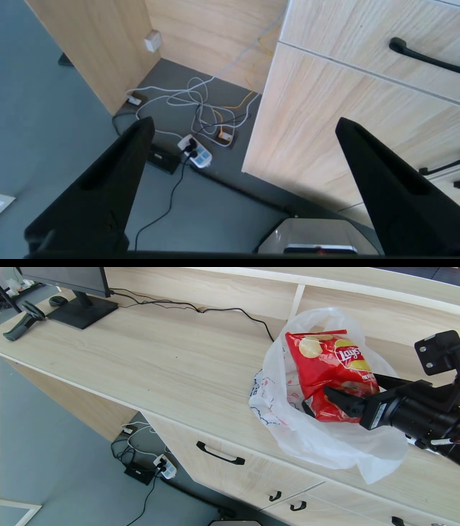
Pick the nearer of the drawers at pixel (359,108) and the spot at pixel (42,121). drawers at pixel (359,108)
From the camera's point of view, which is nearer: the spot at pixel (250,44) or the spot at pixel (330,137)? spot at pixel (330,137)
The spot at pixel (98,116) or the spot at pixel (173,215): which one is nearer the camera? spot at pixel (173,215)
